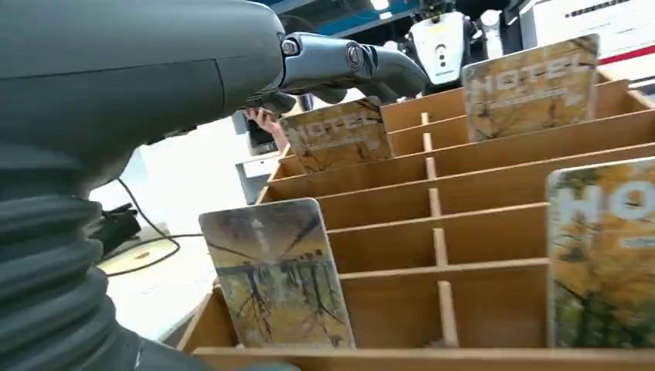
depth from camera for the spot at (422, 42)
Use feet. Answer: 5.2
how about the spot at (493, 22), is it farther than 9 feet from the camera
Yes or no? Answer: No.
What's the distance from my viewpoint to the spot at (423, 32)? Use feet. Answer: 5.1
